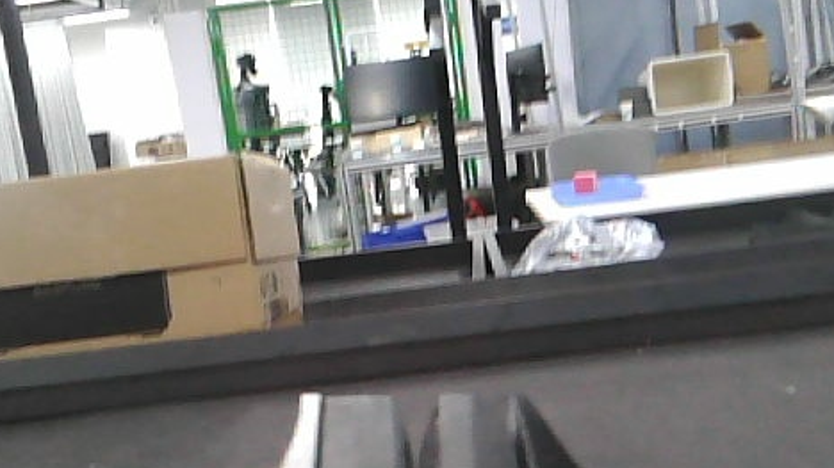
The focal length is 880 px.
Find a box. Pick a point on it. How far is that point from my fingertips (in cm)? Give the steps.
Where the fingertips would meet: pixel (419, 440), depth ≈ 12.0 cm
Box: pixel (168, 250), depth ≈ 110.2 cm
Ahead = object depth - fingertip depth = 110.2 - 12.0 = 98.2 cm
Right of the fingertips ≈ -31.3 cm
Down from the fingertips ≈ 0.7 cm
Distance = sqrt(ahead^2 + right^2 + down^2) = sqrt(98.2^2 + (-31.3)^2 + 0.7^2) = 103.1 cm
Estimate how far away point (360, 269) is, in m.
2.14
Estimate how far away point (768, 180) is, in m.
2.40
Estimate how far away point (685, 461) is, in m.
0.75
